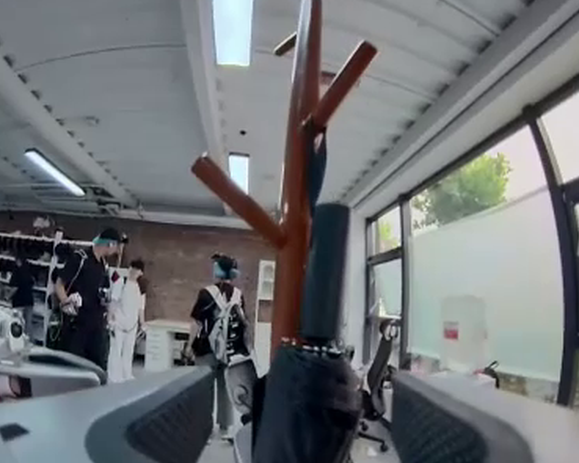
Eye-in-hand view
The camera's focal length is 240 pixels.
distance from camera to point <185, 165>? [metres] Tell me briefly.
Somewhere near 3.06 m.
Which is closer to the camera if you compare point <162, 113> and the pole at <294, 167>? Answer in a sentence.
The pole at <294, 167> is nearer.
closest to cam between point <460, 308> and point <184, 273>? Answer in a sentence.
Point <460, 308> is the nearer one.
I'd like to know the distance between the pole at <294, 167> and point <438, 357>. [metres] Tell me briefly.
Around 2.50 m.
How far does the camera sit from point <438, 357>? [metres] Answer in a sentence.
I'd say 1.84 m.
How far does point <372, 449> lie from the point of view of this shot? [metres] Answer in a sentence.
It's about 1.40 m away.
